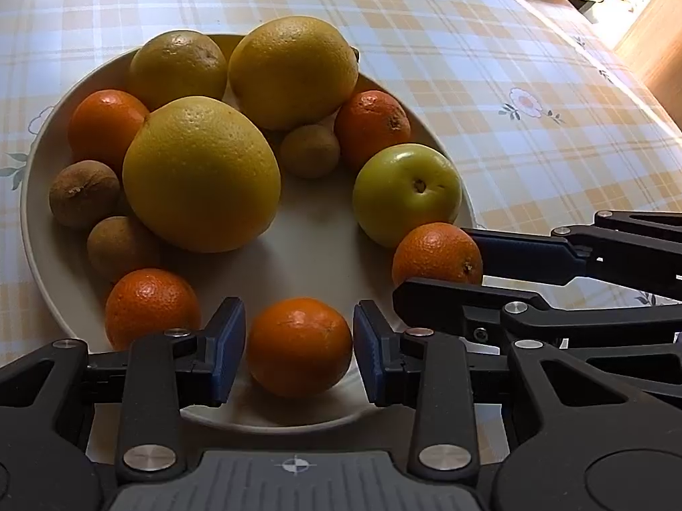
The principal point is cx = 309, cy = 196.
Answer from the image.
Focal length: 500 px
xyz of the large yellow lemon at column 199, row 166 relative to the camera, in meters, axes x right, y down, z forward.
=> (-0.032, -0.009, 0.165)
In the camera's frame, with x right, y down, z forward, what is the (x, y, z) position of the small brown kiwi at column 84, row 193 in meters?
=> (-0.080, 0.001, 0.177)
